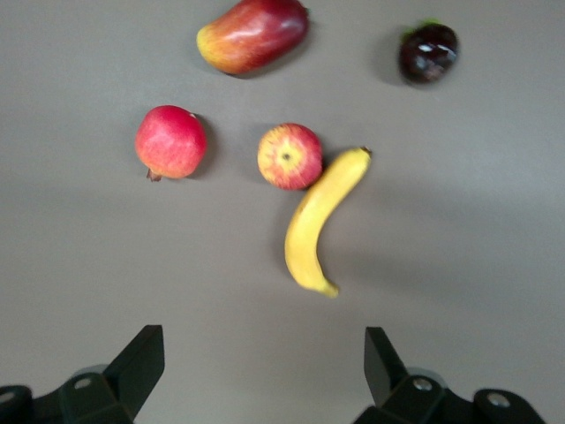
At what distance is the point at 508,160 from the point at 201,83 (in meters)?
0.38

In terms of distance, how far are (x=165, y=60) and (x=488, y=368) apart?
583 millimetres

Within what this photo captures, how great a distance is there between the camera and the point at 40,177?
0.44 meters

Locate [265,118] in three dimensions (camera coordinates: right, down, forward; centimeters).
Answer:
(-2.4, -11.8, 41.6)

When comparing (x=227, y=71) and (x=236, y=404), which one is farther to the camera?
(x=236, y=404)

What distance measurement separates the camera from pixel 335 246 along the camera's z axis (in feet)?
1.46

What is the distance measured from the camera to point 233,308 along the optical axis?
46.7 centimetres

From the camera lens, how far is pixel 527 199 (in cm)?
42.2

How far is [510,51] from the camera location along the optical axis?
1.276 ft

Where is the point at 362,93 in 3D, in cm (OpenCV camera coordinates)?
(9.1, -14.6, 40.5)

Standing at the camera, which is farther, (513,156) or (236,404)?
(236,404)

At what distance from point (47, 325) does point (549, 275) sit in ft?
2.25

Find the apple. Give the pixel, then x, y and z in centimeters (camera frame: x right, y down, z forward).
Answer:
[290,157], at (0.5, -6.1, 36.2)

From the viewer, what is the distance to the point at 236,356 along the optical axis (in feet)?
1.58

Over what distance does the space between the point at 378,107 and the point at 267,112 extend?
5.25 inches

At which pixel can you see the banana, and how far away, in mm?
[320, 221], 401 mm

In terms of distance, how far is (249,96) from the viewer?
0.41m

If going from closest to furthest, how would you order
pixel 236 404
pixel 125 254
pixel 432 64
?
1. pixel 432 64
2. pixel 125 254
3. pixel 236 404

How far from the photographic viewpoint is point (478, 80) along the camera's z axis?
1.301ft
